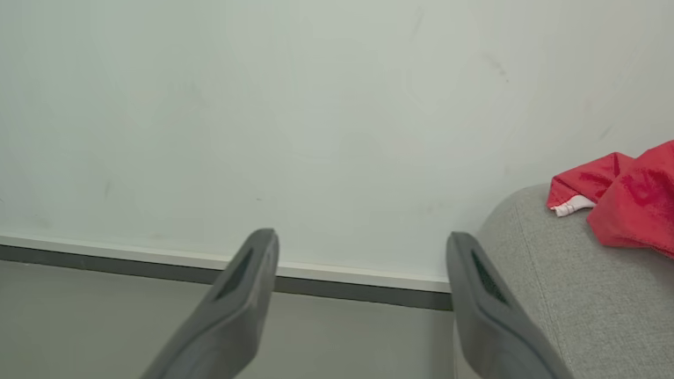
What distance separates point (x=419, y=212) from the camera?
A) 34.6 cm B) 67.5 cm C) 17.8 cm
B)
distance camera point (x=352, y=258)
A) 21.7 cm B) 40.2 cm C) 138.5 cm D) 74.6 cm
D)
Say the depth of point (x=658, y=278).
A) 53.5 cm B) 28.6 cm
B)
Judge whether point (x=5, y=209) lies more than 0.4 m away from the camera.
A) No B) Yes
B)
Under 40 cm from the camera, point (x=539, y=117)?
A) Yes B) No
B)
